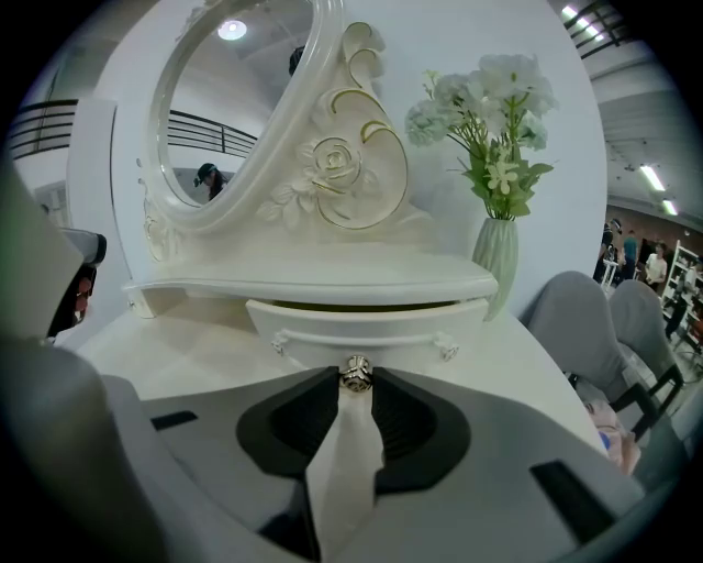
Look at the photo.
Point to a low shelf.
(309, 289)

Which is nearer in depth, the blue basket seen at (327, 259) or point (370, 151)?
Can't see any blue basket.

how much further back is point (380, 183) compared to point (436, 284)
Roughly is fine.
8 cm.

